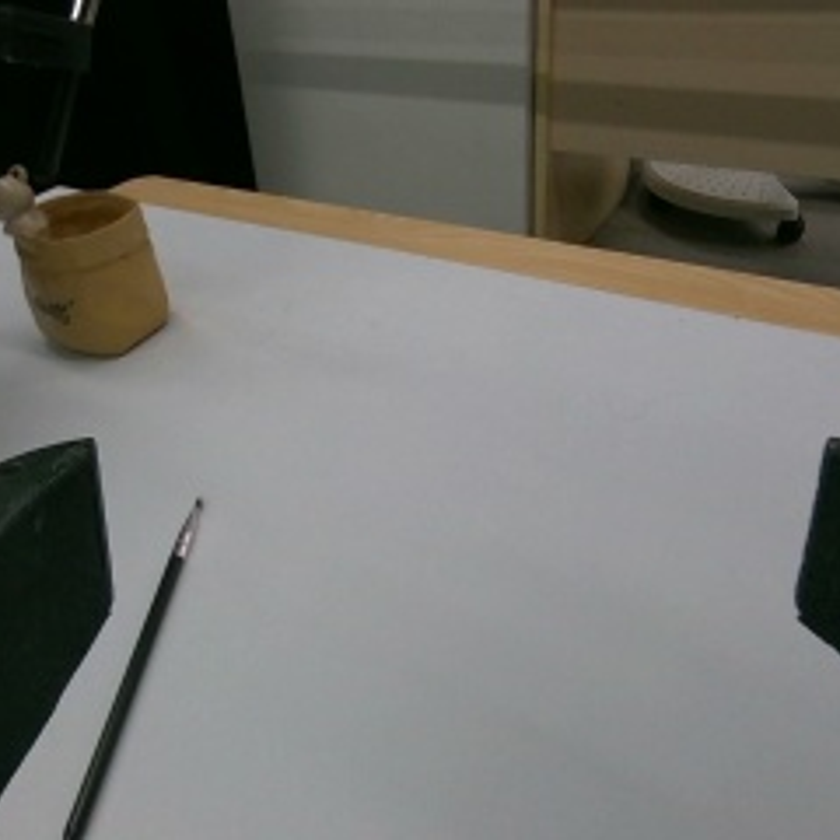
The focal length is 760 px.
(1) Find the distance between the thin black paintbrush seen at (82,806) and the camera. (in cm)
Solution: 23.0 cm.
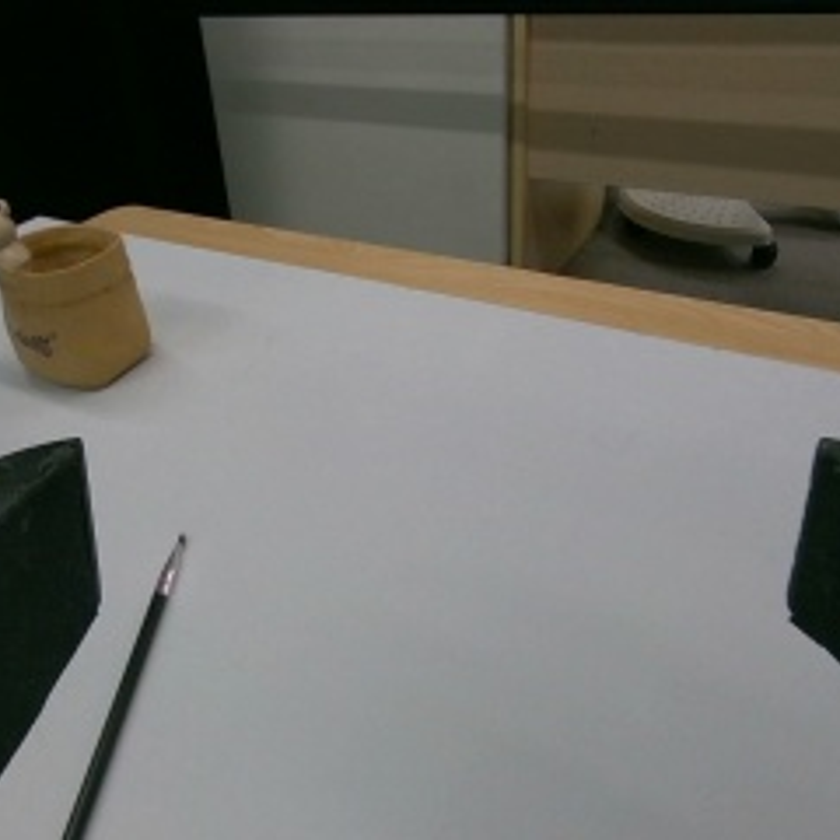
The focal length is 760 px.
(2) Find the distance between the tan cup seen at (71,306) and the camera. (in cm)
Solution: 42.0 cm.
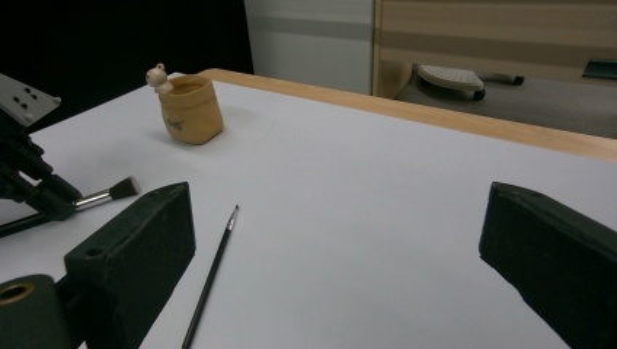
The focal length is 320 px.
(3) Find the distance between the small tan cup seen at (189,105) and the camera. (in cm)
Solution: 41.2 cm.
